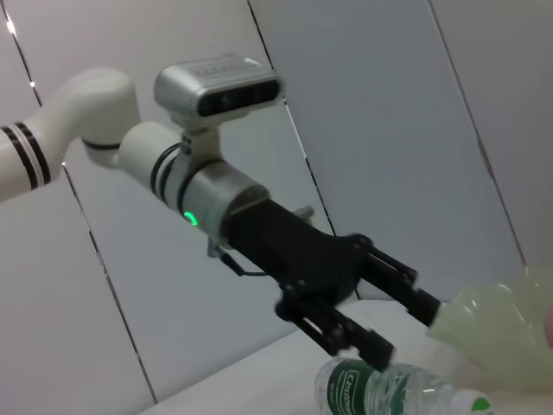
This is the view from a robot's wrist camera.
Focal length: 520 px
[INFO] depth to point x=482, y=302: 57.0 cm
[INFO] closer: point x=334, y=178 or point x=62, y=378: point x=62, y=378
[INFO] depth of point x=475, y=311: 56.1 cm
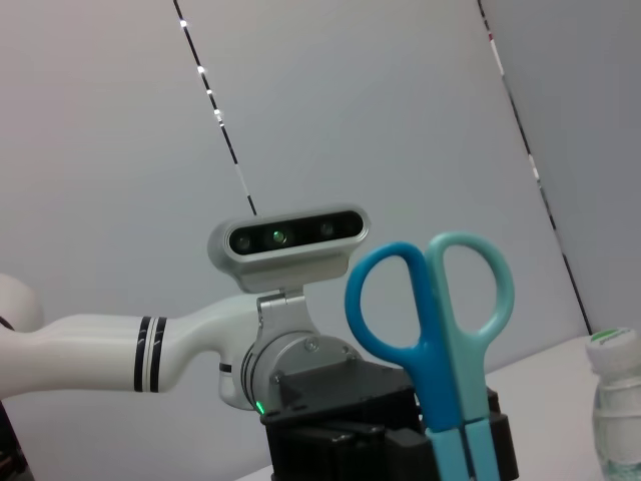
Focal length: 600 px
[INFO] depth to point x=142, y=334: 42.4 cm
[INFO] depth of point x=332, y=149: 85.1 cm
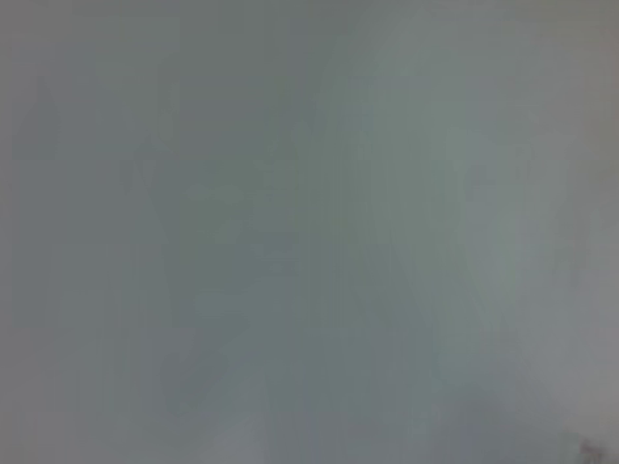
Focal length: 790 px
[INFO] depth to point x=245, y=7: 22.0 cm
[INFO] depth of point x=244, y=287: 21.2 cm
